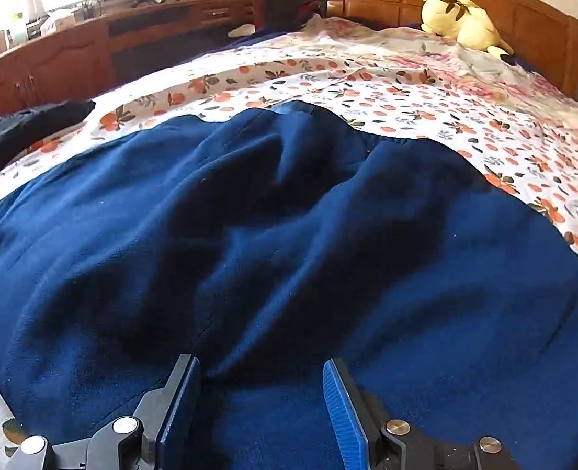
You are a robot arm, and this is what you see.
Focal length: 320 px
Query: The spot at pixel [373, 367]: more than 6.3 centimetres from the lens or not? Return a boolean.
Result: True
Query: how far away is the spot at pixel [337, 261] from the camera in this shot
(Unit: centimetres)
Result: 15.3 centimetres
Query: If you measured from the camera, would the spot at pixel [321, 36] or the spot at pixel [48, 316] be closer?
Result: The spot at pixel [48, 316]
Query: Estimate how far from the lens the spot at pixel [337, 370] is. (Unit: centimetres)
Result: 10.3 centimetres
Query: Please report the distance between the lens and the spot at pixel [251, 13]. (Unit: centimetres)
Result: 154.3 centimetres
